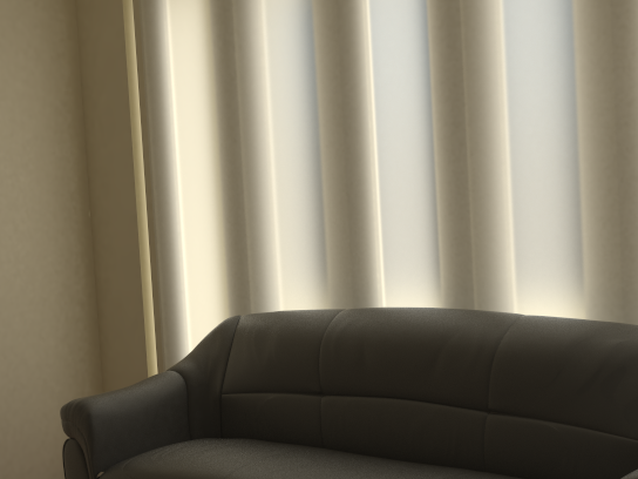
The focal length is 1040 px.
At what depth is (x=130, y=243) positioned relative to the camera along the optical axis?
508 centimetres

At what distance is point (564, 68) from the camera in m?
3.68

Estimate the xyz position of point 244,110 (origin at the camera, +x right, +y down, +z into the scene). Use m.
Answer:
(-0.33, -0.56, 4.55)

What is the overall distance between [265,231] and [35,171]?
1264 millimetres

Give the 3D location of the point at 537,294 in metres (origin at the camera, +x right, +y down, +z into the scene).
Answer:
(0.77, 0.20, 3.79)

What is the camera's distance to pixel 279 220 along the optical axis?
4.47 m

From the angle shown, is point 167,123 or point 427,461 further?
point 167,123

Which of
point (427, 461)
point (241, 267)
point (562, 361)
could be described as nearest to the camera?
point (562, 361)

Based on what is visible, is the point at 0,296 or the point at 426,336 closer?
the point at 426,336

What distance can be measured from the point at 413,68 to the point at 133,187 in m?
1.66

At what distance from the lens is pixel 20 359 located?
4871 millimetres

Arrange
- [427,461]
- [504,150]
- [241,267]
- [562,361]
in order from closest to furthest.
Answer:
[562,361] → [427,461] → [504,150] → [241,267]

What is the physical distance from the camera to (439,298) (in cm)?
403

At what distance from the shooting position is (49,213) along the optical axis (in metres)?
5.03

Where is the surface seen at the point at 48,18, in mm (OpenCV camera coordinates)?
(-1332, -1093, 5054)

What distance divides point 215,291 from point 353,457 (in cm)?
140

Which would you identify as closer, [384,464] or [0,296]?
[384,464]

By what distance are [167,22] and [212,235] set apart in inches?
39.8

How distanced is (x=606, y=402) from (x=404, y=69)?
1.50 metres

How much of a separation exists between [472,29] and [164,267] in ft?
6.17

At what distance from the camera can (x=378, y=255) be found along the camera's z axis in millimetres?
4184

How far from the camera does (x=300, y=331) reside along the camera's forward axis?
3988mm

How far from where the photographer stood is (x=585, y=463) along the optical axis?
10.6 feet
